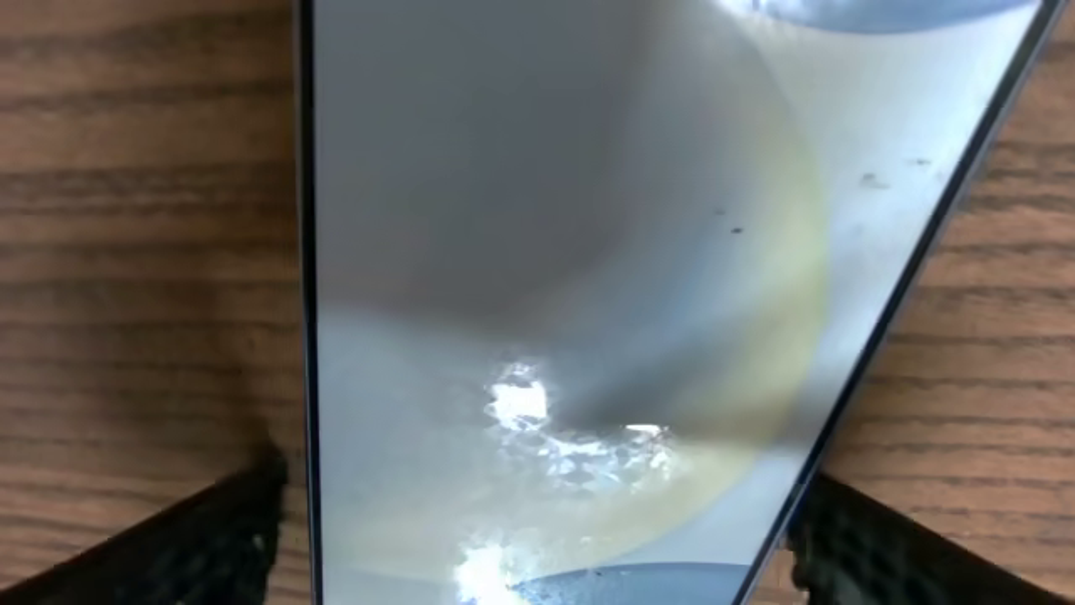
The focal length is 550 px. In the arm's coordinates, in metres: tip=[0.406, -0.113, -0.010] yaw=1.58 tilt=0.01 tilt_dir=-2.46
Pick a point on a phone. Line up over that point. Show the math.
Phone: pixel (632, 185)
Going straight down, the gripper lands at: (533, 496)
Gap right in the image: about 0.011 m
Gap up in the image: about 0.056 m
Image right, in the arm's axes = (cos(yaw), sin(yaw)) = (cos(1.58), sin(1.58)) = (-0.009, 1.000)
Image up, in the arm's axes = (-sin(yaw), cos(yaw)) = (-1.000, -0.009)
Move = gap right * image right + gap up * image up = 0.011 * (-0.009, 1.000) + 0.056 * (-1.000, -0.009) = (-0.056, 0.010) m
New position = tip + move = (0.406, -0.113) + (-0.056, 0.010) = (0.350, -0.103) m
Length of the move = sqrt((-0.056)^2 + 0.010^2) = 0.057 m
Lined up already (within 0.02 m)? 0.057 >= 0.02, so no
